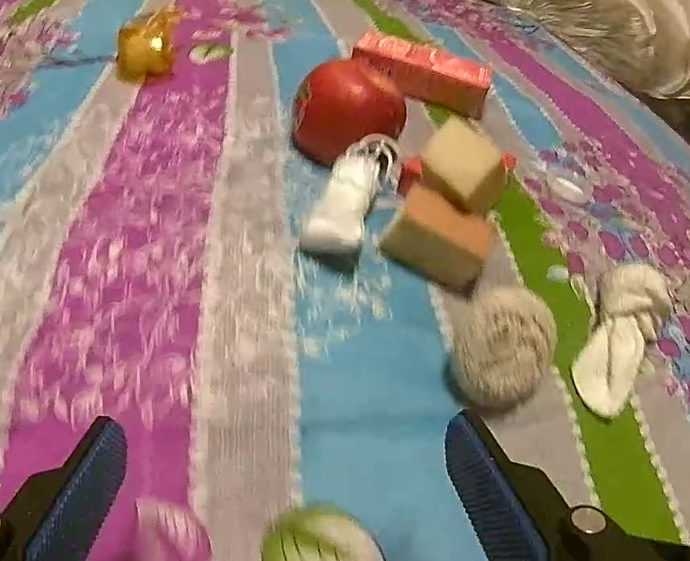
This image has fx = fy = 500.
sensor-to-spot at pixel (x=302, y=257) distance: 24.8 cm
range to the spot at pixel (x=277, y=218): 26.6 cm
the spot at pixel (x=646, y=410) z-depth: 22.7 cm
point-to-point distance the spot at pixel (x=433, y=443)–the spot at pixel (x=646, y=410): 13.4 cm
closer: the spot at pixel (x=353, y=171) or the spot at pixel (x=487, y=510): the spot at pixel (x=487, y=510)
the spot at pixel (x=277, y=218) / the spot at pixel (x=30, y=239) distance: 13.4 cm
